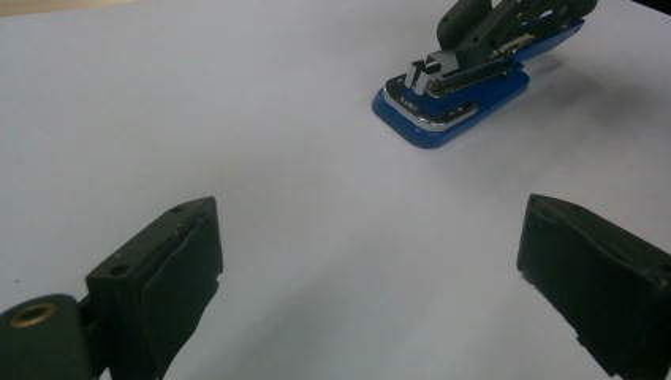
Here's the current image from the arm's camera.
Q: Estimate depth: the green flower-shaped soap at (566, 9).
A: not in this picture
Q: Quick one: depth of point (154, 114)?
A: 20.8 centimetres
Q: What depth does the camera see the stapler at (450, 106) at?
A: 22.2 centimetres
